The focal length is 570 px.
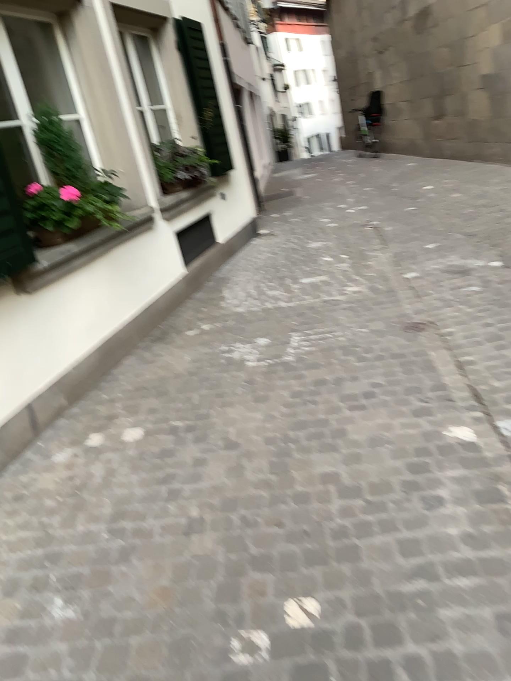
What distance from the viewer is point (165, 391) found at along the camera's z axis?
336 cm

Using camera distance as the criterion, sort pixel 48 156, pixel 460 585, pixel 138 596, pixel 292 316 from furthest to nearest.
pixel 292 316 > pixel 48 156 > pixel 138 596 > pixel 460 585

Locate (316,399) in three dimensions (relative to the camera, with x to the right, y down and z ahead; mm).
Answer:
(315, 317, 2961)

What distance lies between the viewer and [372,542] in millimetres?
1949

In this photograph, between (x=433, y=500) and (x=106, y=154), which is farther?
(x=106, y=154)

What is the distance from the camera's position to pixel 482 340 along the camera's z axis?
3275mm

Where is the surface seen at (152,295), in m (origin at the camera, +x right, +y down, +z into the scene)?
(-0.84, -0.35, 4.52)

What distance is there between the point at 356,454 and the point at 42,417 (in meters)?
1.77

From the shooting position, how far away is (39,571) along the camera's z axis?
6.84ft

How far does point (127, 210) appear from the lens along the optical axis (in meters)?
4.45

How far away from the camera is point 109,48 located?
4.17m

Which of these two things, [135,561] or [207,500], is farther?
[207,500]

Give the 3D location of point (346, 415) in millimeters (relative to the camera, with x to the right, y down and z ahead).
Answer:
(438, 374, 2766)

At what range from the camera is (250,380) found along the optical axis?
3299 mm

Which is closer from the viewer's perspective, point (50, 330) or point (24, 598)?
point (24, 598)

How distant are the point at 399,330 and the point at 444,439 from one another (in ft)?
4.29

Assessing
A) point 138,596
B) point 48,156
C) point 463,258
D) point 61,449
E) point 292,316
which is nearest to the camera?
point 138,596

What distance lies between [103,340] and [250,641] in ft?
8.27

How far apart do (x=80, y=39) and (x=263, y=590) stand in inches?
157

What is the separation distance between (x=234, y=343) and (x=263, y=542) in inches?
78.4

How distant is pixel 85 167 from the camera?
3.66m

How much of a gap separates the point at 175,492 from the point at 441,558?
1104mm

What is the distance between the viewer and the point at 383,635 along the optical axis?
63.3 inches
